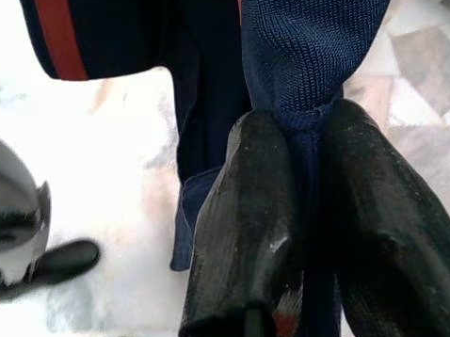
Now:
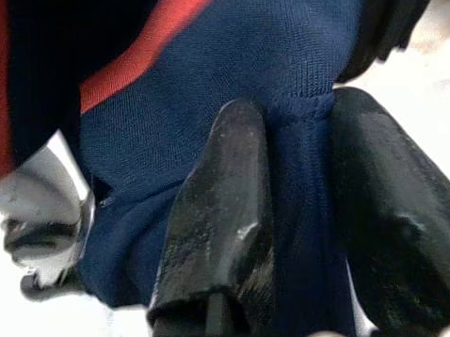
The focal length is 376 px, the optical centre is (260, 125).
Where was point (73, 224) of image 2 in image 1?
[32, 213]
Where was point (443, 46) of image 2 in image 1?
[401, 2]
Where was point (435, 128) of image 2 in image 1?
[398, 84]
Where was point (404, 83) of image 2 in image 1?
hidden
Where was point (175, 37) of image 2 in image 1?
moved
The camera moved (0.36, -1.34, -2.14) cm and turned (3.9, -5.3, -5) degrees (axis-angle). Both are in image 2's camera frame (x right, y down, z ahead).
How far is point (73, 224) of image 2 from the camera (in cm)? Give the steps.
In image 1: (32, 213)
Lens distortion: small
Without the rotation = (32, 213) rotated by (-3.9, 5.3, 5) degrees = (66, 217)
Disparity in x = 66 − 73 = -7 px, too small to triangulate
Depth ≈ 44.3 cm
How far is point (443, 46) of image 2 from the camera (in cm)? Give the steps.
In image 1: (401, 2)
Lens distortion: small
Without the rotation = (401, 2) rotated by (-3.9, 5.3, 5) degrees = (449, 40)
Disparity in x = 449 − 443 = 6 px, too small to triangulate
Depth ≈ 111.2 cm
